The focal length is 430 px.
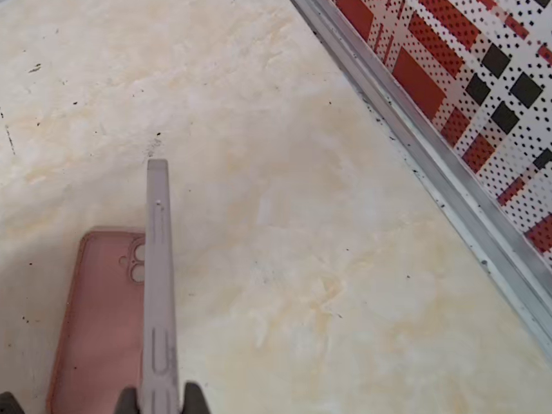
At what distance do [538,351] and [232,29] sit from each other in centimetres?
36.4

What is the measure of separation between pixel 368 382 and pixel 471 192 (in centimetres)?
20.2

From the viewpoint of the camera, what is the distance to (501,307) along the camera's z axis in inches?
14.64

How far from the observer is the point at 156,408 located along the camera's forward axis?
8.2cm

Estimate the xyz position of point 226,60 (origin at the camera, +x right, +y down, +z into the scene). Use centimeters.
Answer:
(-5.4, -14.6, 45.5)

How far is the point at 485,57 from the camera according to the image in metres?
0.393

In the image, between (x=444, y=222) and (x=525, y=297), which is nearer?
(x=444, y=222)

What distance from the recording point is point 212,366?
34.2 centimetres

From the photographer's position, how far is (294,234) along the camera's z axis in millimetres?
386

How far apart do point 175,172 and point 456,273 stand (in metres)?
0.235

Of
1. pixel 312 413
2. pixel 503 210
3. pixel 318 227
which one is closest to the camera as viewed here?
pixel 312 413

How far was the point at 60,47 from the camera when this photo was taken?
462 millimetres

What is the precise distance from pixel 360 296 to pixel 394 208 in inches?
2.98

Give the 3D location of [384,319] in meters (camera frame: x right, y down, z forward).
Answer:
(0.072, 0.076, 0.364)

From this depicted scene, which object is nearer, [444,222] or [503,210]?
[444,222]

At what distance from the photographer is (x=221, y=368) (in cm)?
34.2

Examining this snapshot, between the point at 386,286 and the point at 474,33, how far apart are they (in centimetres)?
20.1

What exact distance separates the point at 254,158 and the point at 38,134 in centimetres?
23.1

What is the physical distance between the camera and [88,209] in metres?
0.385

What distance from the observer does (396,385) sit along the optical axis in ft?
1.139

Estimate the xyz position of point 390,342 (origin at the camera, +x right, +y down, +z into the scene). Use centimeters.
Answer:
(7.5, 9.0, 35.8)

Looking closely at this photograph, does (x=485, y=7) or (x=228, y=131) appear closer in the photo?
(x=485, y=7)

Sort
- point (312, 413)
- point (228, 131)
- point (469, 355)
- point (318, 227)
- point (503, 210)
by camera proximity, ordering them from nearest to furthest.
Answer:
point (312, 413) → point (469, 355) → point (318, 227) → point (228, 131) → point (503, 210)
